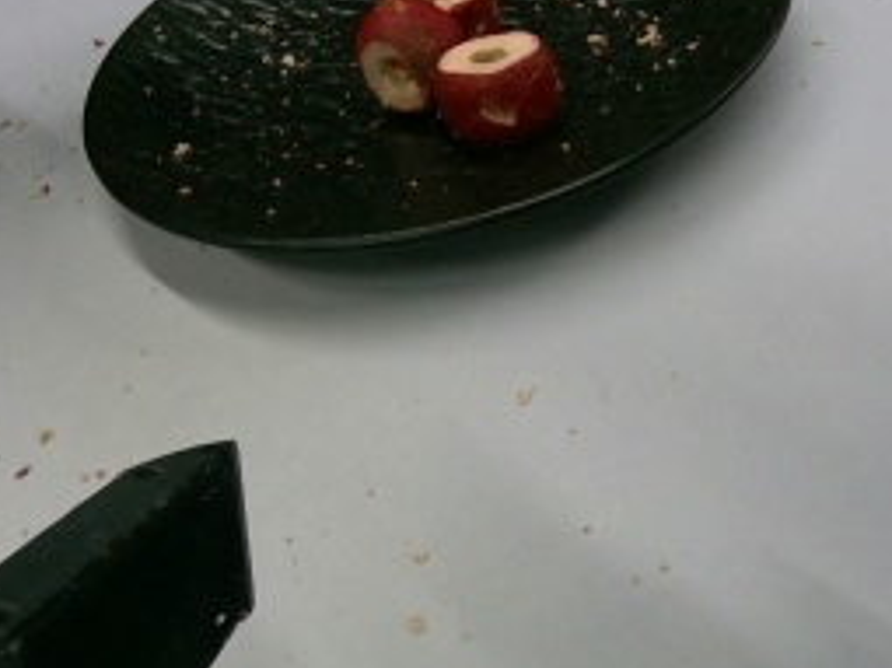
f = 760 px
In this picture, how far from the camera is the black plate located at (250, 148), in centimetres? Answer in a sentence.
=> From the viewpoint of this photo, the black plate located at (250, 148) is 21.2 centimetres away.
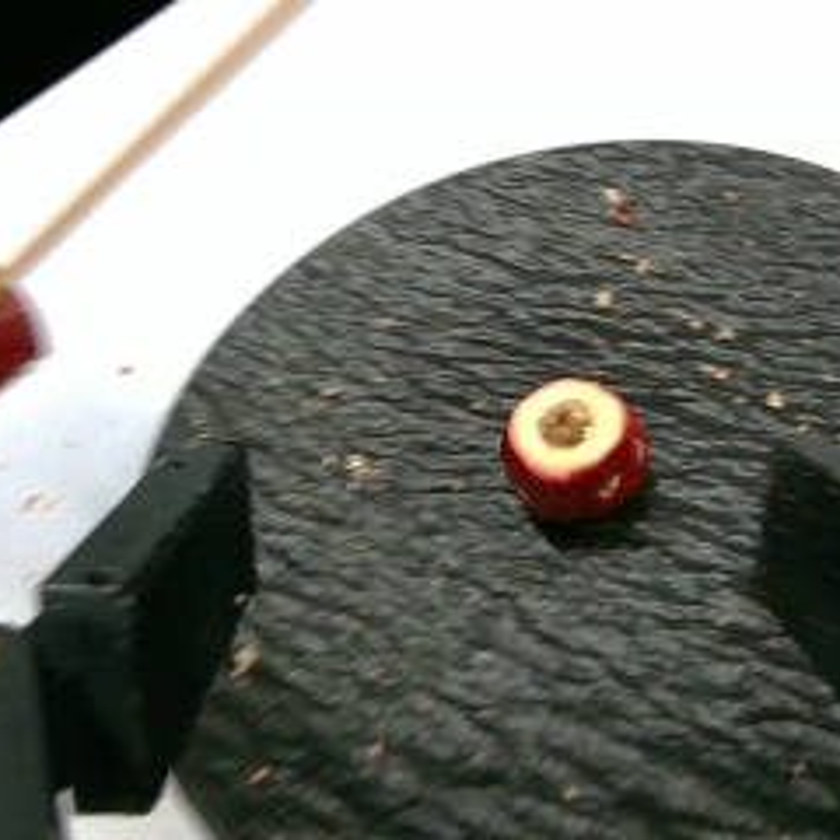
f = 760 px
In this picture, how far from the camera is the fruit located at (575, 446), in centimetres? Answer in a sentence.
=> From the viewpoint of this photo, the fruit located at (575, 446) is 16.1 centimetres away.
